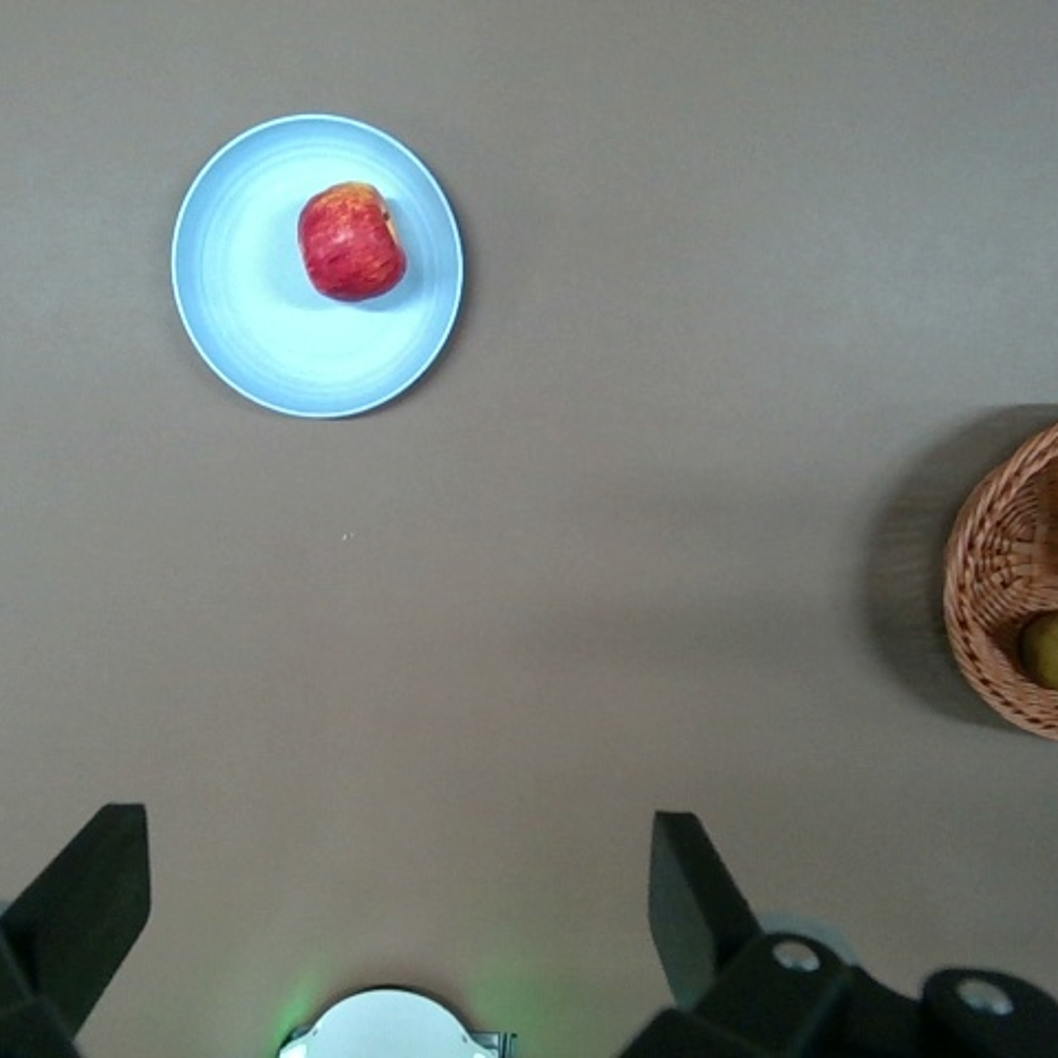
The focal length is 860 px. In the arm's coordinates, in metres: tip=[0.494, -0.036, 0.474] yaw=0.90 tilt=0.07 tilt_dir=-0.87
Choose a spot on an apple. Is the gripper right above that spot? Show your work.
Apple: at (351, 252)
Going straight down, the gripper lands at: (450, 518)
Offset right in the picture ≈ -0.056 m
Offset up in the picture ≈ 0.179 m
Picture right, in the arm's axes = (cos(yaw), sin(yaw)) = (cos(0.90), sin(0.90)) = (0.622, 0.783)
Picture up, in the arm's axes = (-sin(yaw), cos(yaw)) = (-0.783, 0.622)
Move = offset right · picture right + offset up · picture up = -0.056 · (0.622, 0.783) + 0.179 · (-0.783, 0.622) = (-0.175, 0.067) m
New position = tip + move = (0.494, -0.036) + (-0.175, 0.067) = (0.319, 0.031) m
Length of the move = √((-0.175)² + 0.067²) = 0.187 m
Lined up (within 0.02 m)? 0.187 ≥ 0.02, so no
